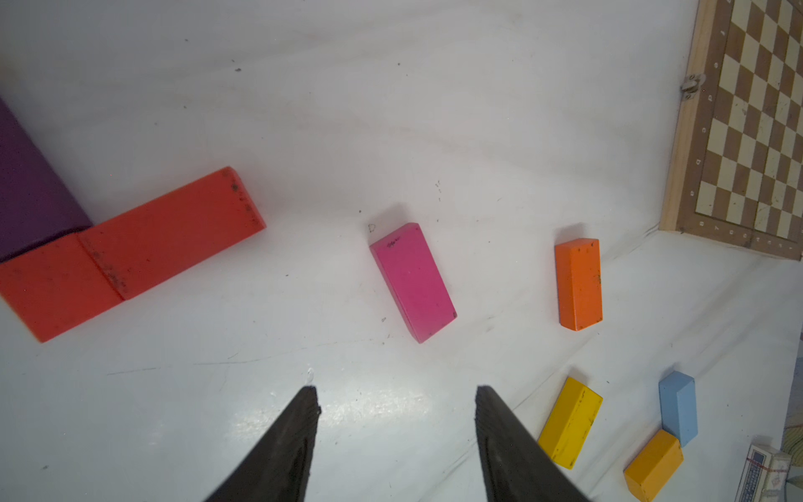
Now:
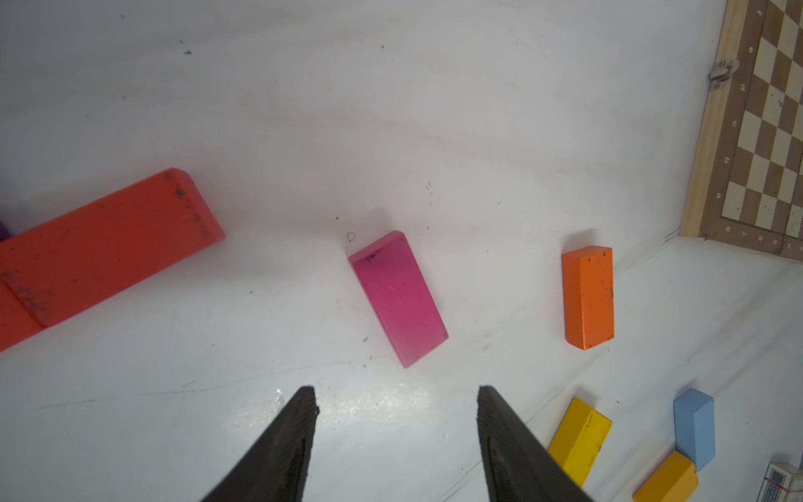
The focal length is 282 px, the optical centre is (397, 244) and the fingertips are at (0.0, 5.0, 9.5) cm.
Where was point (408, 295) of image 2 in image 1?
[422, 278]
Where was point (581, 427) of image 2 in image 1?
[575, 402]
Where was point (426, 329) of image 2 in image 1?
[438, 310]
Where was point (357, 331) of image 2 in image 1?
[377, 312]
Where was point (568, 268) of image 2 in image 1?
[560, 258]
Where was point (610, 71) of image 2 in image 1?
[594, 83]
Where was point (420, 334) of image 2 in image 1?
[432, 314]
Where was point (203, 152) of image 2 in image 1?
[249, 153]
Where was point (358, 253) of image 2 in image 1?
[379, 242]
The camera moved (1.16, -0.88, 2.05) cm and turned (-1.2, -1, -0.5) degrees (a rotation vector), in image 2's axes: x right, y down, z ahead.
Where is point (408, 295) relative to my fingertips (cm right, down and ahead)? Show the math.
Same point in image 1: (422, 278)
Lens distortion: small, but non-square pixels can throw off triangulation
Depth ≈ 13.9 cm
Right of the camera ≈ 0.5 cm
Down from the camera ≈ 2.3 cm
From the fingertips = (right, down, depth) - fingertips = (0.5, 2.3, 13.9) - (0.0, 5.0, 9.5) = (0.5, -2.7, 4.4) cm
Between the fingers? no
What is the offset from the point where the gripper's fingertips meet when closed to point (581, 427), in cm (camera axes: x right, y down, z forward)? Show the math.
Same point in image 1: (575, 402)
Lens distortion: small
Corrected for the turn = (575, 402) rotated by (1.2, 1, 0.5) degrees = (578, 398)
Parallax in y = 398 - 427 = -29 px
Pixels from centre = 398 - 244 = 154 px
Depth = (focal length * move down - pixels from centre * move ahead) / parallax = (282 * (-0.88) - 154 * 2.05) / (-29) = (-248.16 - 315.7) / (-29) = -563.86 / (-29) = 19.4 cm
Right of the camera ≈ 12.7 cm
Down from the camera ≈ 11.8 cm
From the fingertips = (right, down, depth) - fingertips = (12.7, 11.8, 19.4) - (0.0, 5.0, 9.5) = (12.7, 6.8, 9.9) cm
Between the fingers? no
